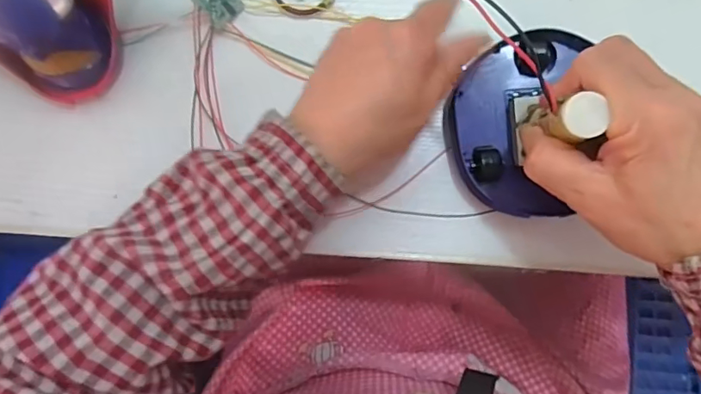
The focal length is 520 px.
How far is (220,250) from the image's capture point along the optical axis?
241 millimetres

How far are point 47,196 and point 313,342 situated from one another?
0.251 meters

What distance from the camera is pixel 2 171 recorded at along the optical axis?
13.16 inches

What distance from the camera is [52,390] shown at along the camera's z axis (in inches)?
9.19

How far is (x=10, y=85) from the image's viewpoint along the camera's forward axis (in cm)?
32.9

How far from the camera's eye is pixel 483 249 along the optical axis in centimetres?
32.9

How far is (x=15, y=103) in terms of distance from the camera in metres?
0.330

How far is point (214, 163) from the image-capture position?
0.829 feet

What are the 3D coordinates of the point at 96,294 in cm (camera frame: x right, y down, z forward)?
(-11.6, 4.5, 24.1)

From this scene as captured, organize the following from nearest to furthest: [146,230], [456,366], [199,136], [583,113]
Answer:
[583,113] → [146,230] → [199,136] → [456,366]

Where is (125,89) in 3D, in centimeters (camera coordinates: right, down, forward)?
(-14.4, -6.9, 33.0)

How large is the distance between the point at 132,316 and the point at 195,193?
0.063 m

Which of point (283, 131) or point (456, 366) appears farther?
point (456, 366)

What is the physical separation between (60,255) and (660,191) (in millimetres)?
276

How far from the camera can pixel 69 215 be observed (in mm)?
332

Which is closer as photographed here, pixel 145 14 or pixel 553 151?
pixel 553 151

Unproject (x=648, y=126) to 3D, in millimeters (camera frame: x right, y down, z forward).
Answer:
(126, -30, 216)

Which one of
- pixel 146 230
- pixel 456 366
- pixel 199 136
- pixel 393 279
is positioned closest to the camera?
pixel 146 230

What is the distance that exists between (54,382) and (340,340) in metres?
0.269

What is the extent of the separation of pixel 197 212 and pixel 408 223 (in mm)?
137

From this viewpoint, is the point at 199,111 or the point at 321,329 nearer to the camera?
the point at 199,111

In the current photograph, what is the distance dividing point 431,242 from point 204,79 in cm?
17.9

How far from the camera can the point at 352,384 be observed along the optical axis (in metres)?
0.410
